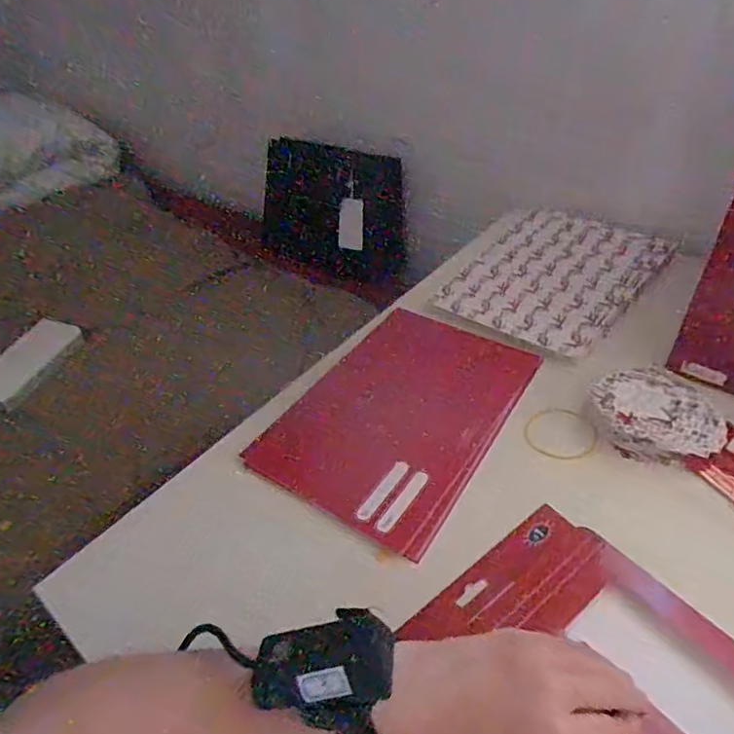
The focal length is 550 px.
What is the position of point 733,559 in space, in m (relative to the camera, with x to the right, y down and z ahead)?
(0.261, 0.137, 0.396)

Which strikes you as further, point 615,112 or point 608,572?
point 615,112

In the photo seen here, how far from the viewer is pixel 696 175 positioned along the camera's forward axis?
72.3 cm

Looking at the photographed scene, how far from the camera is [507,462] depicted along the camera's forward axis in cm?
47.1

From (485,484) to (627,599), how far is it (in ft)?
0.419

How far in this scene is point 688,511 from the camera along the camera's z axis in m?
0.423

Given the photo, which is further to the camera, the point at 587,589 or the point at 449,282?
the point at 449,282

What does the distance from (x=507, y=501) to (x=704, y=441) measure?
164 mm

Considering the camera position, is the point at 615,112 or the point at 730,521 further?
the point at 615,112

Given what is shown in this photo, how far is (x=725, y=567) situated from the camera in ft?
1.285

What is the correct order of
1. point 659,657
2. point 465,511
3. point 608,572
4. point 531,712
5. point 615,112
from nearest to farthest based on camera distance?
1. point 531,712
2. point 659,657
3. point 608,572
4. point 465,511
5. point 615,112

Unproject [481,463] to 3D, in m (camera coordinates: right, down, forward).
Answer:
(0.098, 0.082, 0.472)

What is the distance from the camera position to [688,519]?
41.8 centimetres

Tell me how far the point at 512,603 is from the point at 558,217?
1.800 ft

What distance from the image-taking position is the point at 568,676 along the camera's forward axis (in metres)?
0.301

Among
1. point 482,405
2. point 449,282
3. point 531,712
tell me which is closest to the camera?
point 531,712

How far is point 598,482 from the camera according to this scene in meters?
0.450

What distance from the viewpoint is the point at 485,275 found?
0.656m

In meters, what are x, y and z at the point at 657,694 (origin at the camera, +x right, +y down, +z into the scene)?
(0.177, 0.199, 0.340)

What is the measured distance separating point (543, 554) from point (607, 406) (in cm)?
13.8

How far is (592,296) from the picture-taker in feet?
2.019

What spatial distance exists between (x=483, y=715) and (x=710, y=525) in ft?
0.772

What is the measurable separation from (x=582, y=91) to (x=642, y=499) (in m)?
0.553
